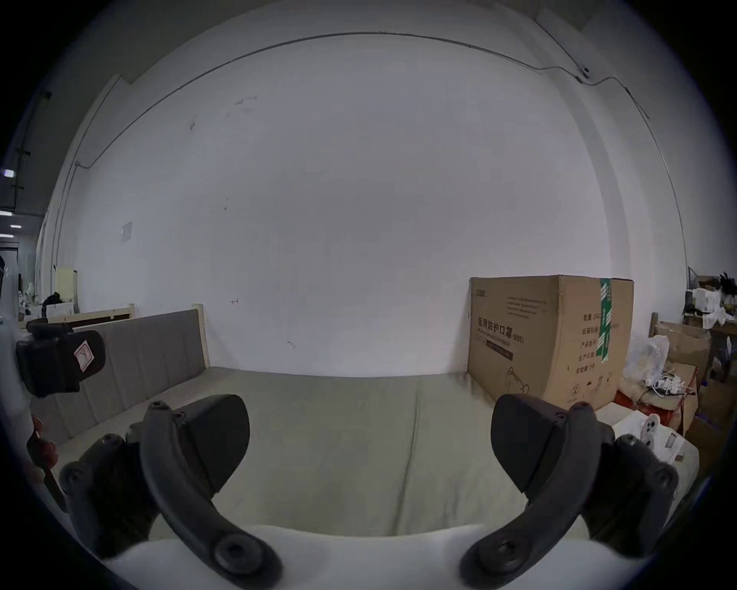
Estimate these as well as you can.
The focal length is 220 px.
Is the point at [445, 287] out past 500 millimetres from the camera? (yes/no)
yes
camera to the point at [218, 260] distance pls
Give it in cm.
Its depth is about 105 centimetres.
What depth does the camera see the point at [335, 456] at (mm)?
Around 488 millimetres.
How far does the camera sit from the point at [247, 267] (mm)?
It's 1052 millimetres away.
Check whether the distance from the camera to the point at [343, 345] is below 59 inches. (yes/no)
yes
